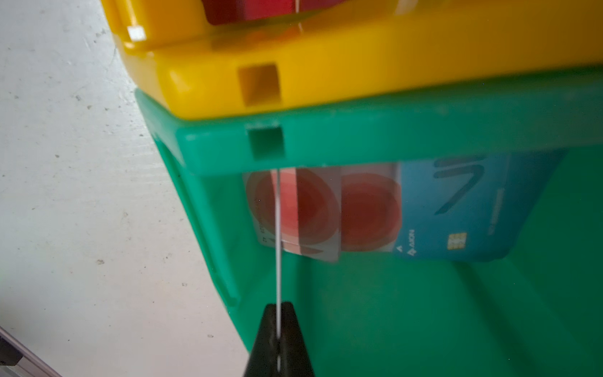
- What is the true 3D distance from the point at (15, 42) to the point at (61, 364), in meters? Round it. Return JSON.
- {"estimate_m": 0.39}
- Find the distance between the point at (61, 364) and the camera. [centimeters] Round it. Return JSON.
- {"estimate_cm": 30}
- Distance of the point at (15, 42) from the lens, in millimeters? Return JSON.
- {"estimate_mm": 103}
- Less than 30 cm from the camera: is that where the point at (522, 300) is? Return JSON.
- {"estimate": true}
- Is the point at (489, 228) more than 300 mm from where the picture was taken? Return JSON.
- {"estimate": false}
